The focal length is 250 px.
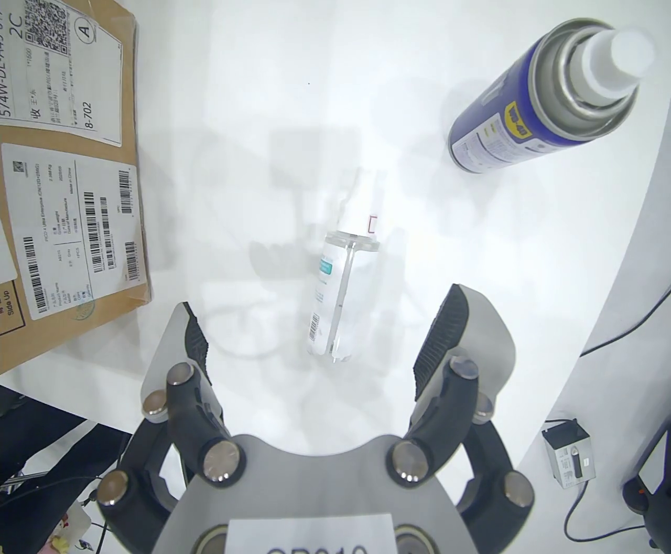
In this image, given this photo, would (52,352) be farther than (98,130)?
Yes

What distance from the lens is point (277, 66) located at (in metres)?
0.18

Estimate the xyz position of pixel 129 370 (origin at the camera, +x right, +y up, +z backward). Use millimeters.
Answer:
(-223, -105, -276)

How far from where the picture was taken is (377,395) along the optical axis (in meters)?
0.24

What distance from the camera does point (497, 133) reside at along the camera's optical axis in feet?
0.39

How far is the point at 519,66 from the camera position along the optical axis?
0.312 ft

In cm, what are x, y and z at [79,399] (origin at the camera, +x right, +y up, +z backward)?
(-31.2, -15.4, -30.1)

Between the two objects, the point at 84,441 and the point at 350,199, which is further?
the point at 84,441

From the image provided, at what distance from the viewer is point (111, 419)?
30.3cm

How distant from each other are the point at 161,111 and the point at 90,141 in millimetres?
59

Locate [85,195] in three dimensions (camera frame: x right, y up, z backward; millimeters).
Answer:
(-170, 56, -168)

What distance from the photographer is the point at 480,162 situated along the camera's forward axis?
0.504 ft

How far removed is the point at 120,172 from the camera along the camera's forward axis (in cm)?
19.4

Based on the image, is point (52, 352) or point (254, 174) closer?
point (254, 174)

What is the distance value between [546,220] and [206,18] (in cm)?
29.6

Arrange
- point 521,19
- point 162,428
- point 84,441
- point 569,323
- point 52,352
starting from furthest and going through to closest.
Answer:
point 84,441
point 52,352
point 569,323
point 521,19
point 162,428

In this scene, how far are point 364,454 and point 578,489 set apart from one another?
1.48 meters

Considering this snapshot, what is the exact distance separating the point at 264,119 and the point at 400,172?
4.36 inches

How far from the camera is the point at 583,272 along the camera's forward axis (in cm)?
18.8

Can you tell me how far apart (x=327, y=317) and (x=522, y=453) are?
0.814 feet

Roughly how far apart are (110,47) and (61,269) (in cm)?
16.0

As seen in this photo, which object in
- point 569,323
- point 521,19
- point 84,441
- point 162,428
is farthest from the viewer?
point 84,441

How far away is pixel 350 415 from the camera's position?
0.834ft
